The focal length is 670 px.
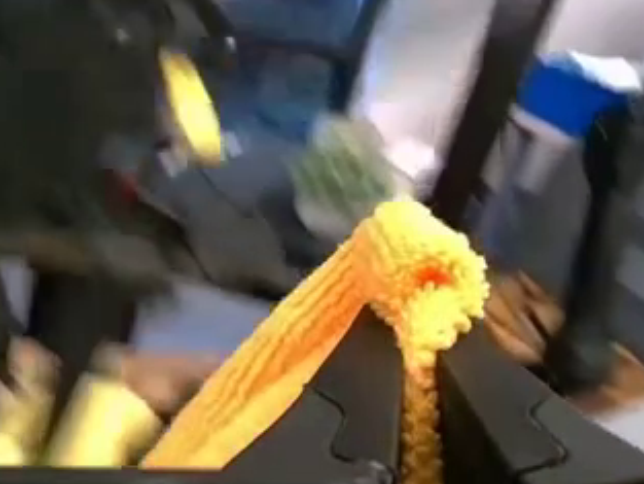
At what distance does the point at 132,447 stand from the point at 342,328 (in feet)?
1.208

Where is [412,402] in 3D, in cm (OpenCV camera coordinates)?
(1.1, 2.0, 8.3)

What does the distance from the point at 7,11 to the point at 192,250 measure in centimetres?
9.3

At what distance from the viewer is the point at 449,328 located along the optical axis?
89 millimetres

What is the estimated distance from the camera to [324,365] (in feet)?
0.261

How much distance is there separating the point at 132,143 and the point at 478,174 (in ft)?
1.319

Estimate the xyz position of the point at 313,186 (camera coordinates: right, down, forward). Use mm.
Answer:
(-12, -82, 971)

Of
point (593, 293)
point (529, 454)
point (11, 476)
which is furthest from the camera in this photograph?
point (593, 293)

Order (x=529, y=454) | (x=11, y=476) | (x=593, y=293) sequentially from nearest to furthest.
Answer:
(x=11, y=476), (x=529, y=454), (x=593, y=293)

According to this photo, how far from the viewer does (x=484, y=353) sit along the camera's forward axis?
8.3 centimetres

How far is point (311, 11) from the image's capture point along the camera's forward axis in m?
3.211

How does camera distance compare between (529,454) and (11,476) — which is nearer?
(11,476)

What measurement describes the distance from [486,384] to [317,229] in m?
0.882

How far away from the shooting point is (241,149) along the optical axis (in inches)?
44.71

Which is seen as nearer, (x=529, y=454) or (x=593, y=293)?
(x=529, y=454)

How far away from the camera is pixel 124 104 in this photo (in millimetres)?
185

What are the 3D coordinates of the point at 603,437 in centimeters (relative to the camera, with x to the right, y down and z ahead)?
(2.7, 1.8, 6.3)

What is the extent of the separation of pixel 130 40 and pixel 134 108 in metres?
0.018

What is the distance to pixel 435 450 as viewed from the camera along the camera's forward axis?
0.266ft

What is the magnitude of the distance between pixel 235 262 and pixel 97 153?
0.203 ft

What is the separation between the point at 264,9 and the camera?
10.597ft

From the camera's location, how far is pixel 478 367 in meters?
0.078

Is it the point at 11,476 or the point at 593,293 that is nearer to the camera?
the point at 11,476
